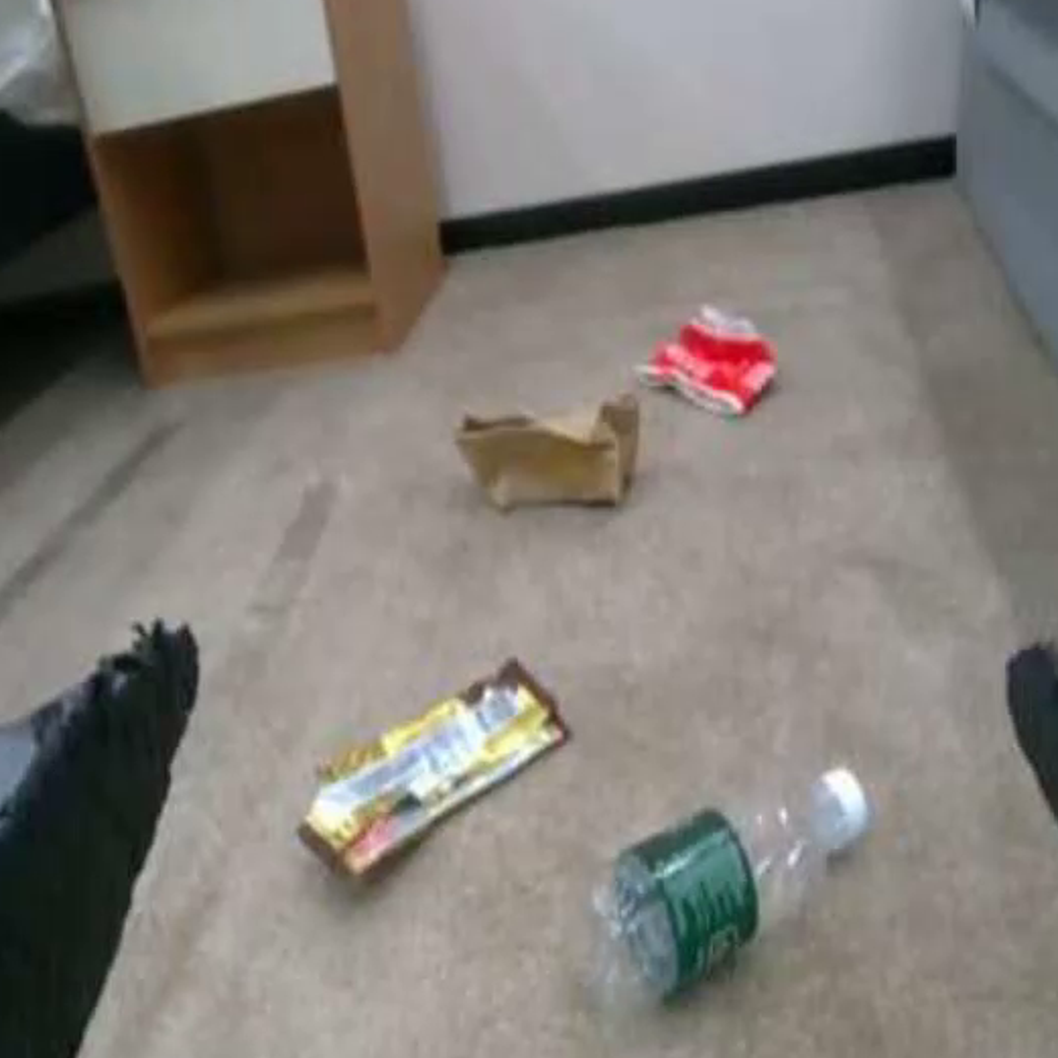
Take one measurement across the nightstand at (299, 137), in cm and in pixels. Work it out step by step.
Real size ≈ 48.7 cm
Endpoints: (94, 173), (420, 116)
Size in pixels = √((420 − 94)² + (173 − 116)²) = 331 px
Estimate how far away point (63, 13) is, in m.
1.309
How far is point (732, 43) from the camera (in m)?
1.542
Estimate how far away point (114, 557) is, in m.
1.086
